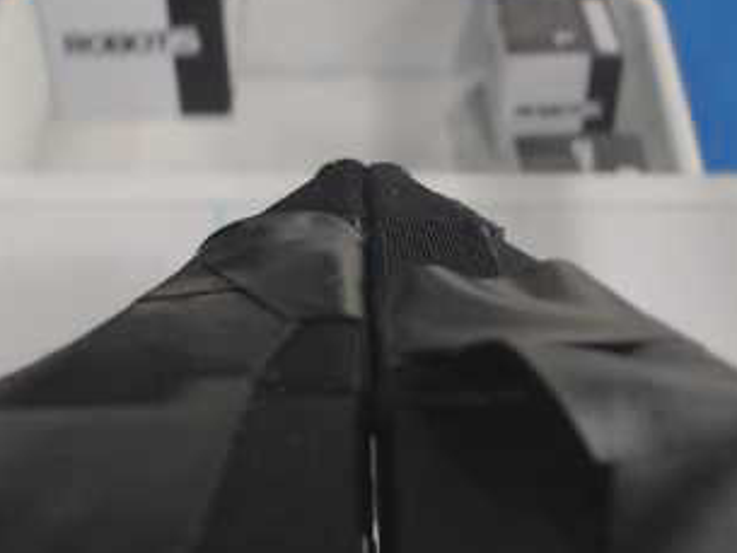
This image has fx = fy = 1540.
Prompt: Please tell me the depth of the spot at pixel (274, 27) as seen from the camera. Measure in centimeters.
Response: 70.5 centimeters

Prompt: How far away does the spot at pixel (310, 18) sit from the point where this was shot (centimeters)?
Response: 70.3 centimeters

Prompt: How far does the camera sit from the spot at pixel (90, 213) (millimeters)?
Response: 517 millimeters

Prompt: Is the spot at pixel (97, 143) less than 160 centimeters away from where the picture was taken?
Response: yes

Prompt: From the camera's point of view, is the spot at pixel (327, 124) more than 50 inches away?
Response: no

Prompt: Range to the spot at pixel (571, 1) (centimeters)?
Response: 66.6 centimeters

